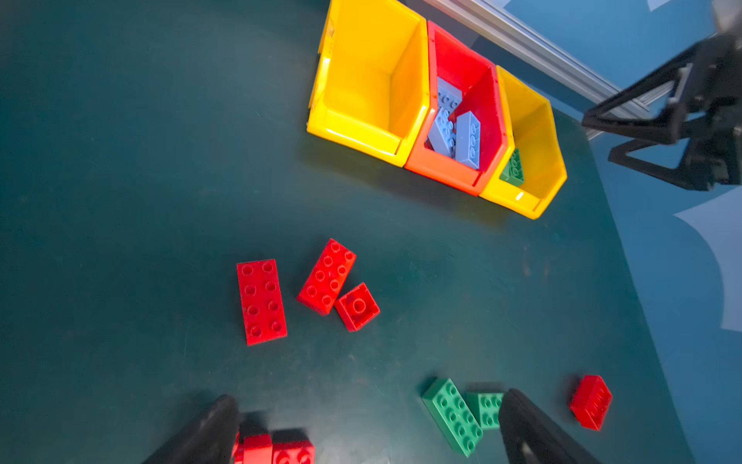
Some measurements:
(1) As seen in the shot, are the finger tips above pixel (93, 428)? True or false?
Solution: True
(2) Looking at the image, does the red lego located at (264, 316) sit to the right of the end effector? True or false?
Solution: False
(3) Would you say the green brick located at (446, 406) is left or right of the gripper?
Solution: right
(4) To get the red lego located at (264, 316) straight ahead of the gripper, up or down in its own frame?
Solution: down
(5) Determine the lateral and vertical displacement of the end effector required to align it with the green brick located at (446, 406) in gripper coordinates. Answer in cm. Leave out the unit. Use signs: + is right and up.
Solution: (8, -16)
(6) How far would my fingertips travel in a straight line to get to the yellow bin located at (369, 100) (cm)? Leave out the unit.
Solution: 35
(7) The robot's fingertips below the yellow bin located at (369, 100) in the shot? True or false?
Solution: True
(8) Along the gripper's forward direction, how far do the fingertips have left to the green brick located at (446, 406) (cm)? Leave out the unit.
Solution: 10
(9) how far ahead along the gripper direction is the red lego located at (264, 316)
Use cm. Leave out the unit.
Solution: 11
